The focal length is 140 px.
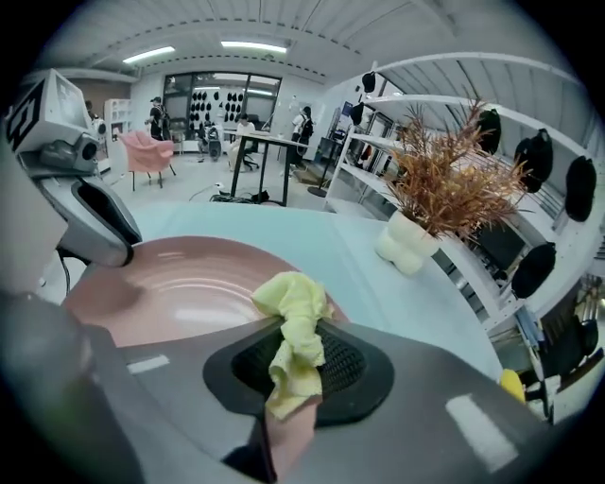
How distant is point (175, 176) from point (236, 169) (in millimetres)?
1618

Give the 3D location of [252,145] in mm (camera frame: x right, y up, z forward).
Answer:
(-936, 1951, 2377)

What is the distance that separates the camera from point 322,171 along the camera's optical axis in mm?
3146

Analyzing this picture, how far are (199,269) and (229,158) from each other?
9.684 ft

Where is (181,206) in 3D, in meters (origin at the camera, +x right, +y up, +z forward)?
(-0.203, 0.065, 0.196)

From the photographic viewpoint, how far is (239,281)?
0.12 meters

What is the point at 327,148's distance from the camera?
11.872 feet

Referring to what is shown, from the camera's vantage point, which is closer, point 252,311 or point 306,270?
point 252,311

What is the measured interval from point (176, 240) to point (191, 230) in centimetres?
7.2

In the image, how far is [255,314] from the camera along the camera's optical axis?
106mm

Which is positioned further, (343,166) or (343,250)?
(343,166)

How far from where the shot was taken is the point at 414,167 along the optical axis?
5.63 inches

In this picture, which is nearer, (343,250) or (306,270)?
(306,270)

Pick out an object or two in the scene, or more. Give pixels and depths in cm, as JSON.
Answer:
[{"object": "round pink plate", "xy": [179, 284], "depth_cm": 10.2}]

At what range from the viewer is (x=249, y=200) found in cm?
143.8

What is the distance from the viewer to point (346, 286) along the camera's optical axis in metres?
0.16

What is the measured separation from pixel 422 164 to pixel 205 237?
0.26 m

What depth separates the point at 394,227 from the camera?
0.20m
